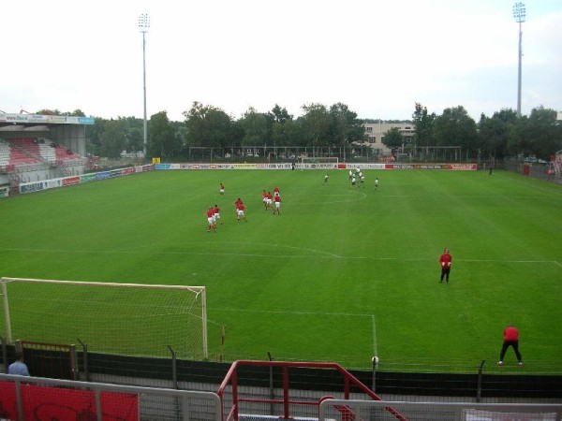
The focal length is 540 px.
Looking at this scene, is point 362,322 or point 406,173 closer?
point 362,322

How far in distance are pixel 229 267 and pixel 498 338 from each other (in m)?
11.4

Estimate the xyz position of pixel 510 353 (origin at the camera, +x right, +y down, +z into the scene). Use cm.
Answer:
(618, 385, 1468)

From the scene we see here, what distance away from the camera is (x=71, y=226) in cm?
3334

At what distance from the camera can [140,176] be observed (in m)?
71.6

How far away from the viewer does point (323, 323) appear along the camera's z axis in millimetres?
16672

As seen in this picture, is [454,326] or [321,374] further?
[454,326]

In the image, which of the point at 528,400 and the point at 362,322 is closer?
the point at 528,400

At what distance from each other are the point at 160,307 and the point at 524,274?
1426 centimetres

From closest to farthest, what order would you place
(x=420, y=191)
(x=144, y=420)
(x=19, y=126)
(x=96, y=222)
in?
(x=144, y=420) → (x=96, y=222) → (x=420, y=191) → (x=19, y=126)

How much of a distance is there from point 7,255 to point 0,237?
17.4 feet

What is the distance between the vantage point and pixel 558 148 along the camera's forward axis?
76.0m

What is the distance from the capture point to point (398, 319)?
55.5 ft

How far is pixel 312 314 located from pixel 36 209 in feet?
101

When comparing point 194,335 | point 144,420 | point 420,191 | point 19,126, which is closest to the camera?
point 144,420

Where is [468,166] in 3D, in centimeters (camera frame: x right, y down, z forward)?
(2745, -650, 7956)

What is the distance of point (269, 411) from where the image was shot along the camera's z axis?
10.3 m

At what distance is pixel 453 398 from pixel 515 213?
29362 mm

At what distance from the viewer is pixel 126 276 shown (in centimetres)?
2173

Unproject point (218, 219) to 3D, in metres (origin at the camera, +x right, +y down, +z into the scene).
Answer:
(-3.92, 0.56, 34.25)

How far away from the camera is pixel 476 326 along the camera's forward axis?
16.4m

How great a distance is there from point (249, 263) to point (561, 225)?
19.9m

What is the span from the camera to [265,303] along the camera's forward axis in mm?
18500
